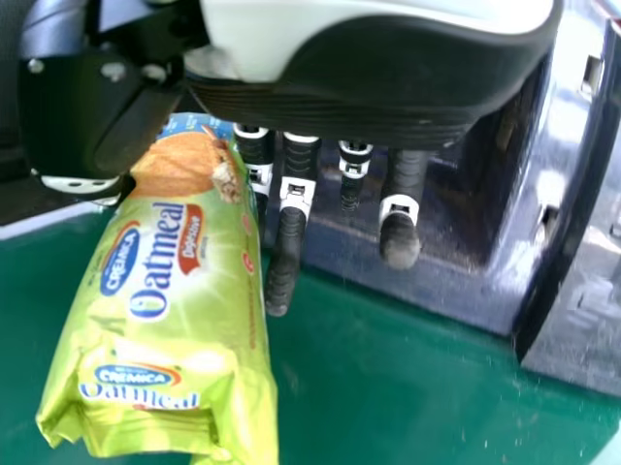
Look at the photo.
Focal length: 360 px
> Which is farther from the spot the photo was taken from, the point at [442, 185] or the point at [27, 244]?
the point at [442, 185]
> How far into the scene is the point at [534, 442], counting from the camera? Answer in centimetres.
12.4 centimeters
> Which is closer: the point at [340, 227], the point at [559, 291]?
the point at [559, 291]
